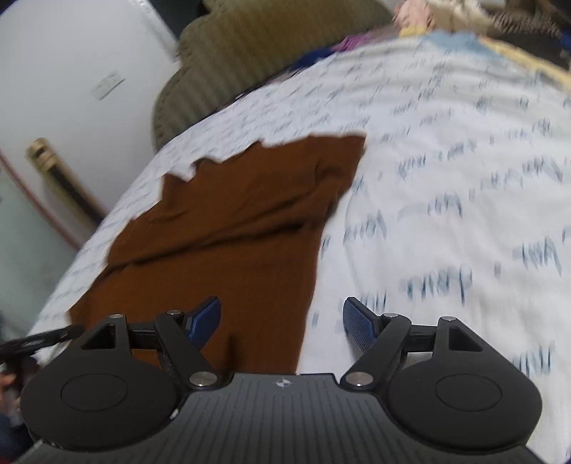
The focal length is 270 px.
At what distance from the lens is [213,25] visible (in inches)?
42.22

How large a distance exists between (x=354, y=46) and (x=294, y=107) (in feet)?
2.56

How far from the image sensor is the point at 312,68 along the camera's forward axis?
0.68 m

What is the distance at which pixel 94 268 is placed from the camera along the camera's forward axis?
47.9cm

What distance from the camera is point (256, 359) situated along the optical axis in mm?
170

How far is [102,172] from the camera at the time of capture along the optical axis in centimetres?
118.3

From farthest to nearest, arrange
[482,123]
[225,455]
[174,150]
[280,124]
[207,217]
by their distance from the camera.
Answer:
1. [174,150]
2. [280,124]
3. [207,217]
4. [482,123]
5. [225,455]

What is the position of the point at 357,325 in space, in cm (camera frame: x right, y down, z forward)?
(3.4, 3.9, 11.4)

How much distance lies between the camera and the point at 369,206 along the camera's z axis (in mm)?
222

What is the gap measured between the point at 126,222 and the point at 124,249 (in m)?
0.20

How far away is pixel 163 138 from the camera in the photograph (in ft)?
4.10

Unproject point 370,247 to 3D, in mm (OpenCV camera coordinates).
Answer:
(66, 6, 192)

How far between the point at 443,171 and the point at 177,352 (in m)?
0.23

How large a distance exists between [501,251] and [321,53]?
1249 mm

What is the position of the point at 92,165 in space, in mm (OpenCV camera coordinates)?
(-1037, -406, 1136)

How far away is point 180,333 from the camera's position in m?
0.08

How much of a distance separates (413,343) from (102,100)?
1.58 meters

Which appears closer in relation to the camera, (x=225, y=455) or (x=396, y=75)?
(x=225, y=455)

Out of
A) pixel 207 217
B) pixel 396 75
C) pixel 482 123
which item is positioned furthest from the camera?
pixel 396 75

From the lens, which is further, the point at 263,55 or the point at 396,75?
the point at 263,55

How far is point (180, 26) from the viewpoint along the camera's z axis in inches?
42.14

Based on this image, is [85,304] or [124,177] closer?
[85,304]

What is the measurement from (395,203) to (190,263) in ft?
0.72
